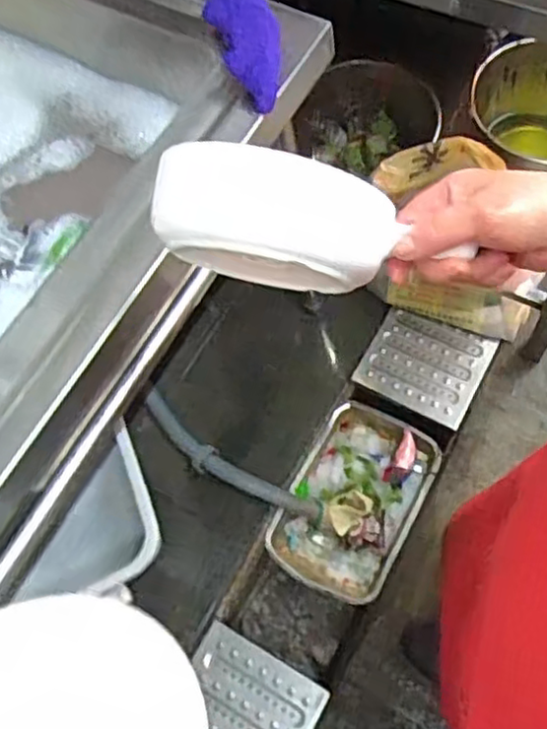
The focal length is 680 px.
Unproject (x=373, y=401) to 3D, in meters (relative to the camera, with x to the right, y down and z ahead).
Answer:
(0.212, 0.075, 1.409)

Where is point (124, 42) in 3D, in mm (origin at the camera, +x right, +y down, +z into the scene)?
(-180, -398, 842)

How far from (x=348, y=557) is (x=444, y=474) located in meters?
0.247

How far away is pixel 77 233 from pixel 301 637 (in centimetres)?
90.7

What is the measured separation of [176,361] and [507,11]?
36.97 inches

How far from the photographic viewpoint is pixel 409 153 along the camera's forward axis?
3.764 feet

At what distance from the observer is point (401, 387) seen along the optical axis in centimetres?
137.3

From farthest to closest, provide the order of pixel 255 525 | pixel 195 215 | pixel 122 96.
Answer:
1. pixel 255 525
2. pixel 122 96
3. pixel 195 215

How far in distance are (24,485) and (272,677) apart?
0.637m

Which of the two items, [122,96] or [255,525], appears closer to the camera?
[122,96]

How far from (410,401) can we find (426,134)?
1.964ft

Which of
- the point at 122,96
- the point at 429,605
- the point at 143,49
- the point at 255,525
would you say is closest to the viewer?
the point at 143,49

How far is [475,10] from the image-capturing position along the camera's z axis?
25.46 inches

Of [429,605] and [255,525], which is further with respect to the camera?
[255,525]

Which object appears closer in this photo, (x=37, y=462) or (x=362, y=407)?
(x=37, y=462)

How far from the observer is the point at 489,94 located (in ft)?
4.697

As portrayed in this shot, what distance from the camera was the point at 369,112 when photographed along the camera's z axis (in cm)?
143.1

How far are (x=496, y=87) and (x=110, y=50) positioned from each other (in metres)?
0.902

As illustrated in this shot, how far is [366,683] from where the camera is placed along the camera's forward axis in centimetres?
120.6

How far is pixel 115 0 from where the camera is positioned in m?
0.775

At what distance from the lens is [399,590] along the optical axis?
4.149 ft

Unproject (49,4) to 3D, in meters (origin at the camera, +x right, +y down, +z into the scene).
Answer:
(-0.270, -0.444, 0.848)

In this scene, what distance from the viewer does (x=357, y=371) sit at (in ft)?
4.648
